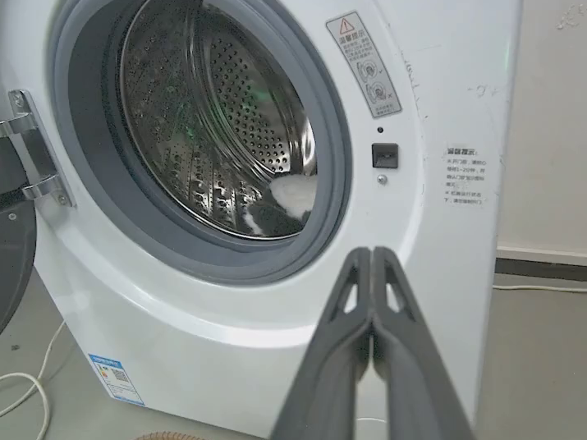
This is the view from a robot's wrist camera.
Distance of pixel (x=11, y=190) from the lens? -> That's 49.9 centimetres.
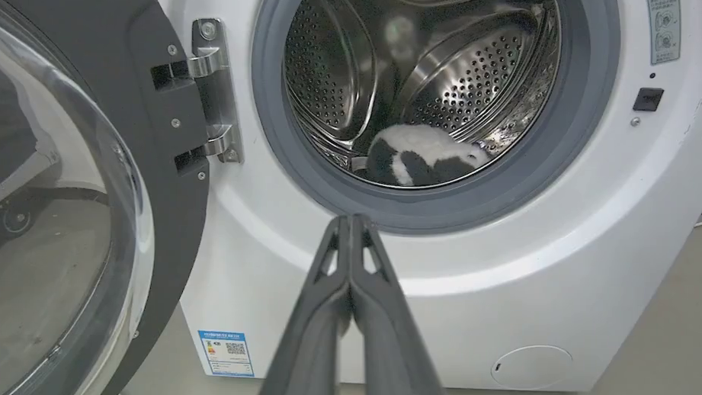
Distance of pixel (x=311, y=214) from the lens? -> That's 43.8 centimetres.
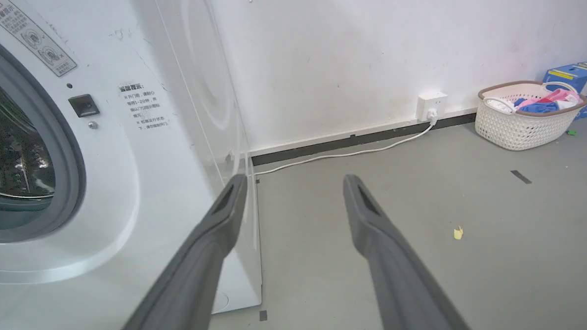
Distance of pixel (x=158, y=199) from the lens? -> That's 29.9 centimetres.
